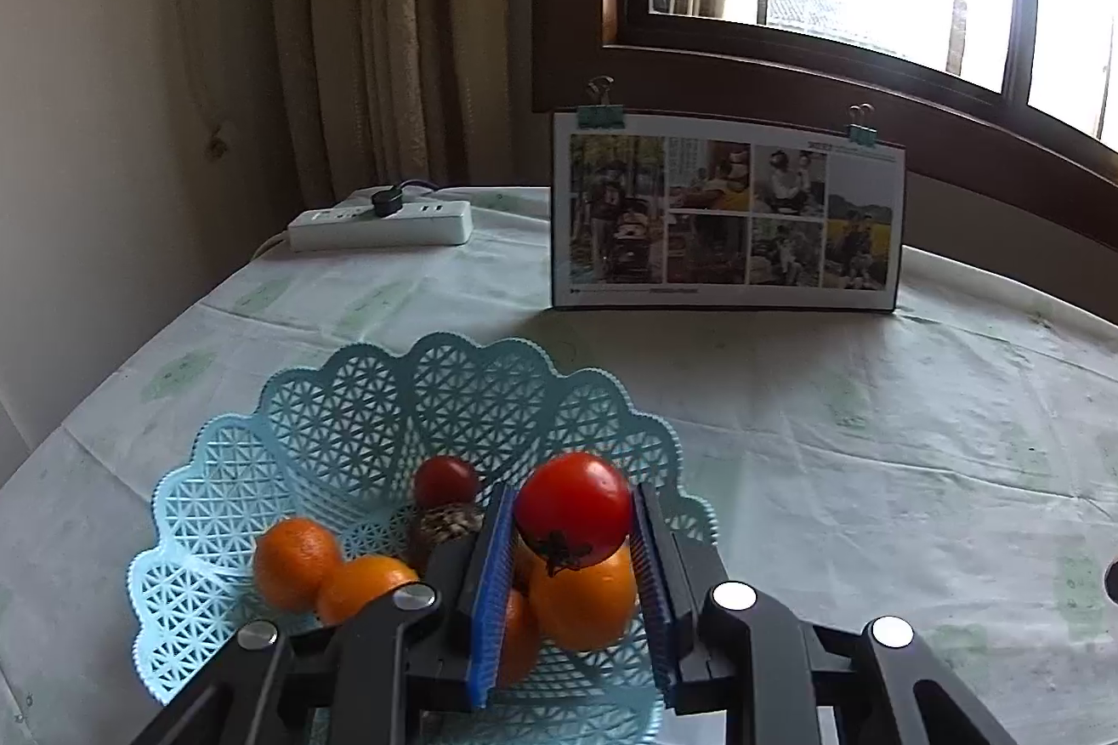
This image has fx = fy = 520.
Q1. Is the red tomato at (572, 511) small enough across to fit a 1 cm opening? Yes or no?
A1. No

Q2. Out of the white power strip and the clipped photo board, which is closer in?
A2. The clipped photo board

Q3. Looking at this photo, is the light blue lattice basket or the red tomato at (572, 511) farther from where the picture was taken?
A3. The light blue lattice basket

